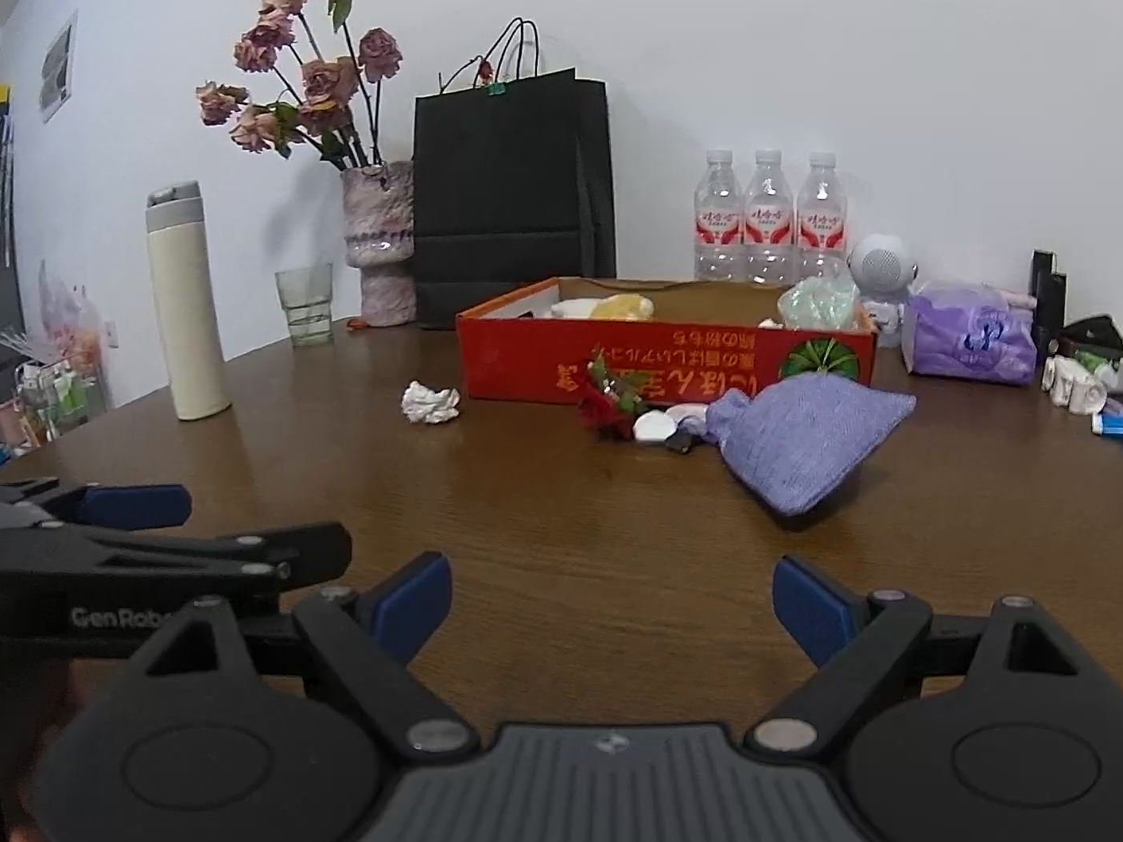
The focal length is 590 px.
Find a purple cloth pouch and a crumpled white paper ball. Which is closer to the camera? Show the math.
Purple cloth pouch: pixel (804, 433), depth ≈ 29.2 cm
Crumpled white paper ball: pixel (429, 401), depth ≈ 42.9 cm
Compare the depths: 29.2 < 42.9
Answer: purple cloth pouch
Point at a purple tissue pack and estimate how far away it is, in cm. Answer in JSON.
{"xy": [970, 334], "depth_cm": 49.6}
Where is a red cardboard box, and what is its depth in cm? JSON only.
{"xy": [660, 358], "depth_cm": 42.8}
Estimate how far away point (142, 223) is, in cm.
110.0
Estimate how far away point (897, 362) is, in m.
0.568
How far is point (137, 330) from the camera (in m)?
1.240
